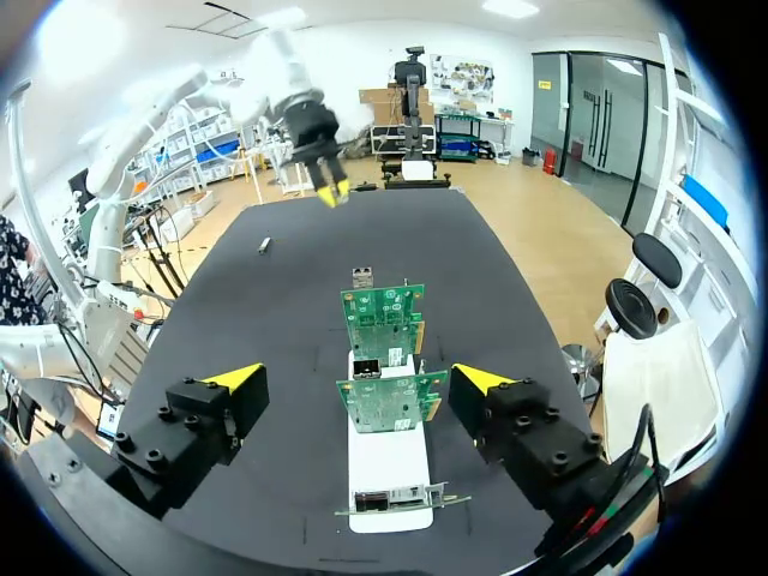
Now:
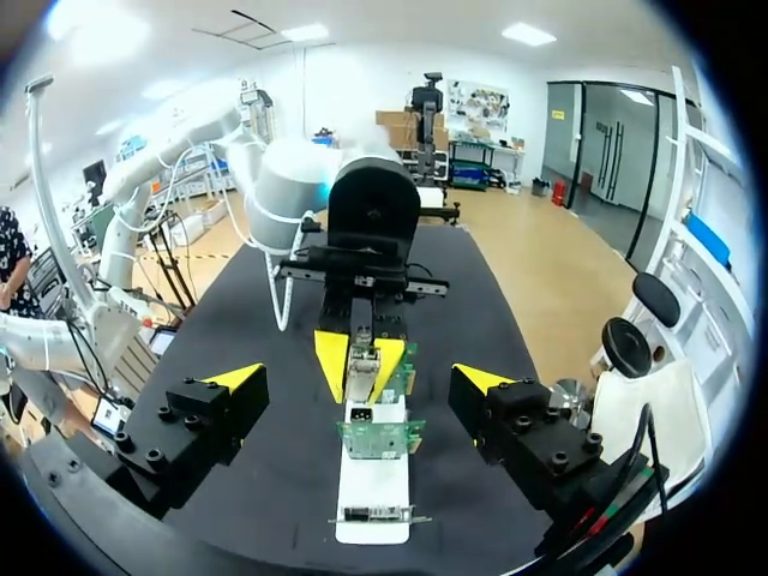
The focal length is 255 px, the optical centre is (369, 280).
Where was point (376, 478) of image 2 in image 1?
[389, 455]
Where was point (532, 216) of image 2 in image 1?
[524, 186]
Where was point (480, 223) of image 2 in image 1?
[472, 193]
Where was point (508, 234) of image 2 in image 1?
[501, 203]
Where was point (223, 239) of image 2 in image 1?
[214, 229]
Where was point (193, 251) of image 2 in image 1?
[184, 245]
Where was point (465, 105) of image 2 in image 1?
[449, 78]
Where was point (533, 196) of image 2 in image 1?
[523, 165]
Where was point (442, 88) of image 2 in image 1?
[424, 62]
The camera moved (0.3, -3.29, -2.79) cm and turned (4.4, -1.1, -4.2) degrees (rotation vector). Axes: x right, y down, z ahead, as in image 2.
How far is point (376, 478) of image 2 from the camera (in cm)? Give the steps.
Same point in image 1: (389, 455)
Lens distortion: too large to triangulate
Estimated depth ≈ 21.8 cm
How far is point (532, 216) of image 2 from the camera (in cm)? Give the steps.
Same point in image 1: (524, 186)
Lens distortion: too large to triangulate
Estimated depth ≈ 269.0 cm
